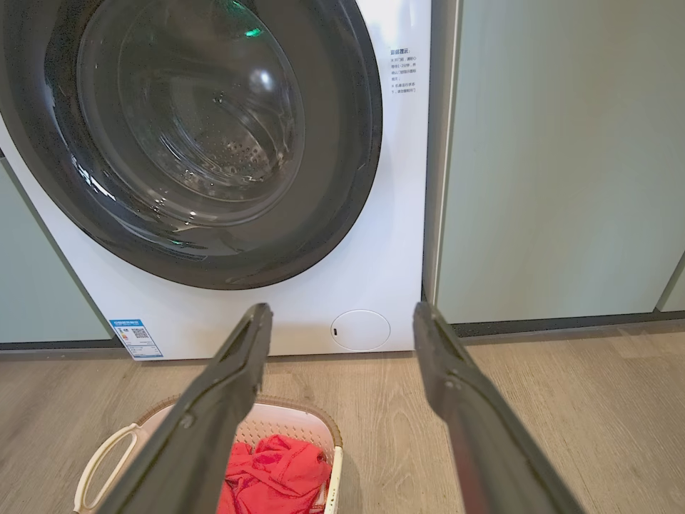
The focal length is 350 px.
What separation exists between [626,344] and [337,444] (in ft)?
2.094

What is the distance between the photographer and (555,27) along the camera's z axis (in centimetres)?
41.8

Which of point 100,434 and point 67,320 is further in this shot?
point 67,320

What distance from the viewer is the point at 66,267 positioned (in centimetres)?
61.7

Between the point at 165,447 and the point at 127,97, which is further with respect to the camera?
the point at 127,97

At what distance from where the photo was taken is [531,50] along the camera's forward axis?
1.417 feet

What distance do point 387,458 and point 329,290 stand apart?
0.285m

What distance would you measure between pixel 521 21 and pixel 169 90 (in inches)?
17.67

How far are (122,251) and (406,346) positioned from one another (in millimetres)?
529

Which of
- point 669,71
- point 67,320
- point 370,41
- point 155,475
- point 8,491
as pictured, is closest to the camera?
point 155,475

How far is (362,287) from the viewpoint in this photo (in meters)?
0.611

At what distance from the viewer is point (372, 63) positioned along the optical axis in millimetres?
398

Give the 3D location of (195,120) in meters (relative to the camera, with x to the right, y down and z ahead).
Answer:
(-0.202, -0.187, 0.477)

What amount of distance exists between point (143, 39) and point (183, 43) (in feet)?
0.159

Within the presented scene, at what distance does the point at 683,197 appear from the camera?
0.548 meters

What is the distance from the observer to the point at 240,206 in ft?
1.775

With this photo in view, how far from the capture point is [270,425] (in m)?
0.503

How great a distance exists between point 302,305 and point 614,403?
0.567 metres

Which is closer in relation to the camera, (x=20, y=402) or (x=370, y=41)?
(x=370, y=41)

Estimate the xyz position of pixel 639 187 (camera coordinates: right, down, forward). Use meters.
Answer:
(0.458, -0.107, 0.536)

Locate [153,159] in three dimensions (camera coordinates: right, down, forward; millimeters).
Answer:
(-278, -142, 509)

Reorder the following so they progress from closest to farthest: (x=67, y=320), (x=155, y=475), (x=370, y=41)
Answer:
1. (x=155, y=475)
2. (x=370, y=41)
3. (x=67, y=320)

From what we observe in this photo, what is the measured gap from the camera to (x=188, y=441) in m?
0.068
